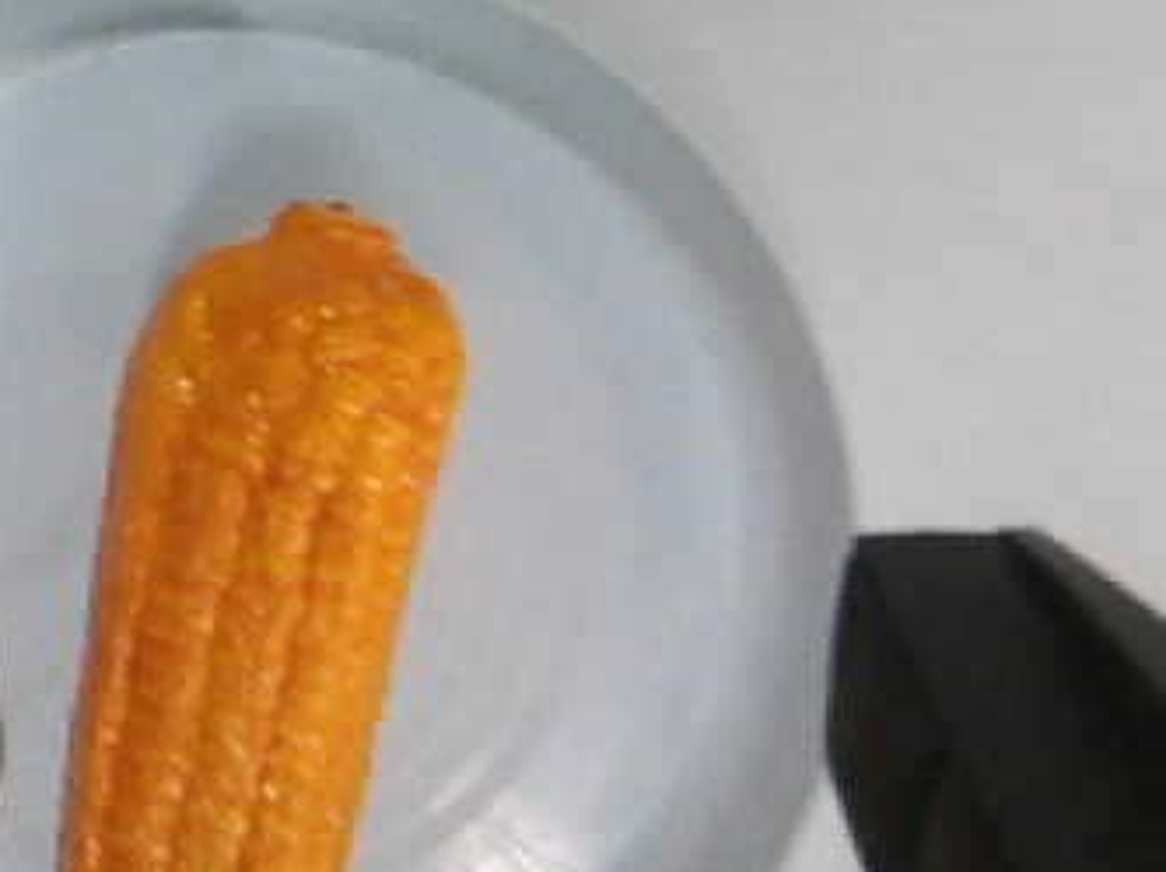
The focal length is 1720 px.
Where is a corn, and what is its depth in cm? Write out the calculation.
Pixel: (292, 383)
Edges: (91, 617), (385, 686)
Size in pixels = √((385 − 91)² + (686 − 617)²) = 302 px
Actual size ≈ 3.9 cm
Distance from the camera = focal length × actual size / size in pixels = 1720 × 3.9 / 302 = 22.2 cm
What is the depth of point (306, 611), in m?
0.219
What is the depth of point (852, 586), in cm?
10.9
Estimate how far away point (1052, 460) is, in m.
0.260
